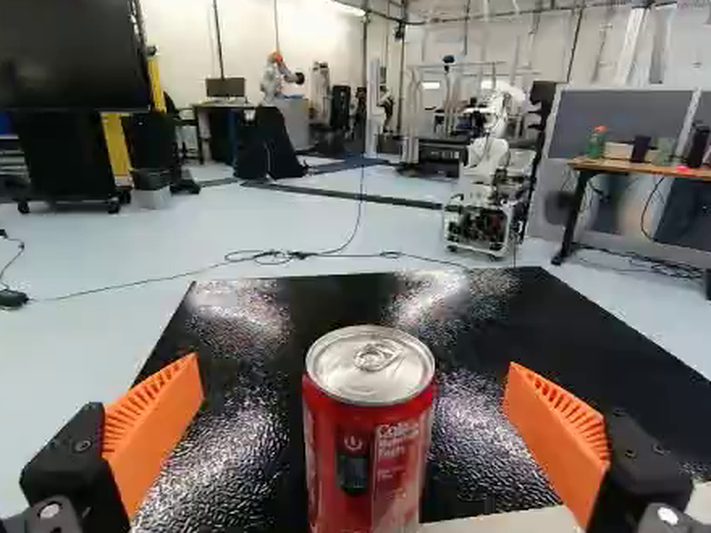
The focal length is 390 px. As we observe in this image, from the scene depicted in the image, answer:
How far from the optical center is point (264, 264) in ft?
8.793

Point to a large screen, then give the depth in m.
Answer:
[50,52], 2.993 m

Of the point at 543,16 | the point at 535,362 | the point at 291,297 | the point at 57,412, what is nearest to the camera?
the point at 535,362

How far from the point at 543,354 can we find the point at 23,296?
8.361 ft

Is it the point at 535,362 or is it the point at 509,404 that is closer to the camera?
the point at 509,404

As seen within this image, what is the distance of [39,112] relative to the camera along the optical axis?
315.6cm

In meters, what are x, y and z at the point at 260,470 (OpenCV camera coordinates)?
(-0.057, 0.124, 0.230)

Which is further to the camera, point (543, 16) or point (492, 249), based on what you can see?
point (543, 16)

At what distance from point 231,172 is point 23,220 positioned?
306.3 cm

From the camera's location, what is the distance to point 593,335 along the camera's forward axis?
0.377 metres

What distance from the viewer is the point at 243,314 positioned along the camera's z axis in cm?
40.7

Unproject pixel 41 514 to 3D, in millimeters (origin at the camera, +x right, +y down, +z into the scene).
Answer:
(-83, 66, 98)

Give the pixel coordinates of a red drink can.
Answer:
(370, 454)

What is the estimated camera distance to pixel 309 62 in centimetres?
759.0

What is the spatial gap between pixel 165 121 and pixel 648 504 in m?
4.881

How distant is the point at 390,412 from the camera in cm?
13.8

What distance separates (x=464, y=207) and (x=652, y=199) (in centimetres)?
139.6

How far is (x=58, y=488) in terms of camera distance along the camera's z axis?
106 mm

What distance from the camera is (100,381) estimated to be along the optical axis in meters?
1.471

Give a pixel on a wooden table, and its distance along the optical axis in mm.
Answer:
(673, 172), 2398 mm
